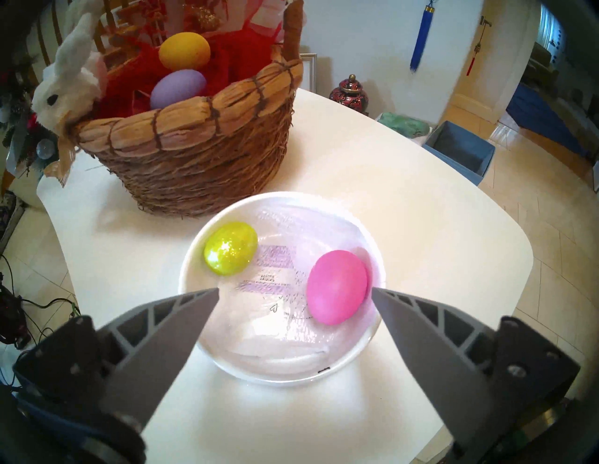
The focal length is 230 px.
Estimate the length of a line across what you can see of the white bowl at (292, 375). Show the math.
Physical size ≈ 13.6 cm
Edge pixels: (256, 195), (314, 380)
Size in the image = sqrt((314 - 256)^2 + (380 - 195)^2) = 194 px
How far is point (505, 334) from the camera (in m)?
0.049
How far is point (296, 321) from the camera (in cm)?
17.1
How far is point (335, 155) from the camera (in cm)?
30.0
